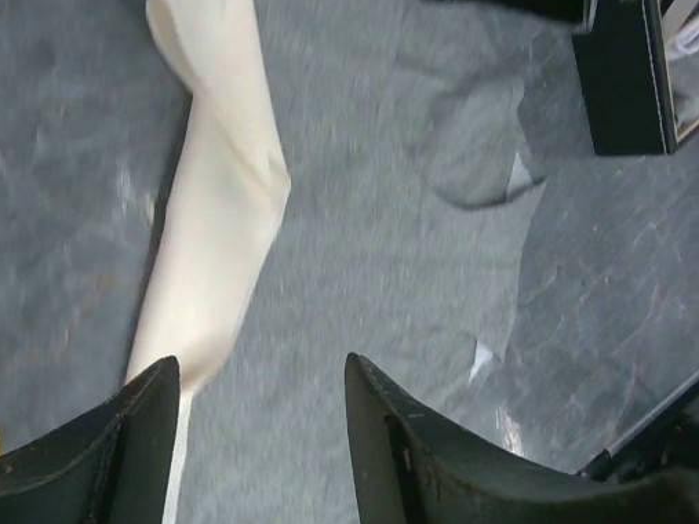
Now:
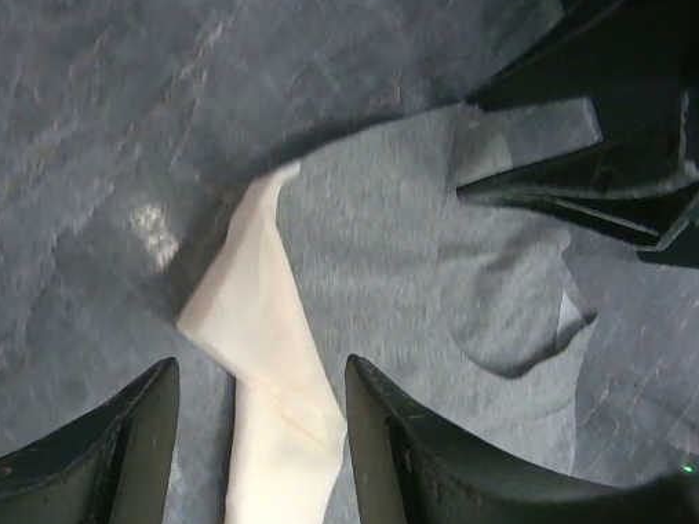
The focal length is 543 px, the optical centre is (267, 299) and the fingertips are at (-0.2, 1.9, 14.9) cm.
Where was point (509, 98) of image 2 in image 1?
out of view
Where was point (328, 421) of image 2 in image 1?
[272, 165]
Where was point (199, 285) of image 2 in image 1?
out of view
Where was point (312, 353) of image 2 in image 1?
[264, 90]
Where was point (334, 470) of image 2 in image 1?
[273, 225]
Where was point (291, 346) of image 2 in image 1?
[245, 75]
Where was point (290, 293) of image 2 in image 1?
[250, 26]
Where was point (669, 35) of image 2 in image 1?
out of view
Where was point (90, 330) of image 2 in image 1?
[66, 0]
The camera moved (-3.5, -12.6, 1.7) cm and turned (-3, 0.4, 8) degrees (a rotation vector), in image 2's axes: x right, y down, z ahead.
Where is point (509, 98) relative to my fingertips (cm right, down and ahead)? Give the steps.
In image 1: out of view, so can't triangulate
Estimated depth ≈ 23.2 cm
Right of the camera ≈ 10.5 cm
Down from the camera ≈ -8.7 cm
From the fingertips = (right, down, depth) - fingertips = (10.5, -8.7, 23.2) - (-0.2, 1.9, 14.9) = (10.7, -10.6, 8.3) cm
Between the fingers? no
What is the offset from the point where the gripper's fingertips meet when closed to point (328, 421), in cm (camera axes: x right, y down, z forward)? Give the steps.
In image 1: (272, 165)
Lens distortion: small
Corrected for the turn = (272, 165) rotated by (3, -0.4, -8) degrees = (247, 135)
Parallax in y = 135 - 421 = -286 px
Pixels from centre = 135 - 299 = -164 px
Depth = (focal length × move down - pixels from centre × move ahead) / parallax = (543 × (-12.6) - (-164) × 1.7) / (-286) = (-6841.8 - (-278.8)) / (-286) = -6563 / (-286) = 22.9 cm
Right of the camera = (x - centre x) × depth / focal length = (328 - 267) × 22.9 / 543 = 2.6 cm
Down from the camera = (y - centre y) × depth / focal length = (421 - 299) × 22.9 / 543 = 5.1 cm
From the fingertips = (right, down, depth) - fingertips = (2.6, 5.1, 22.9) - (-0.2, 1.9, 14.9) = (2.8, 3.2, 8.0) cm
Between the fingers? no
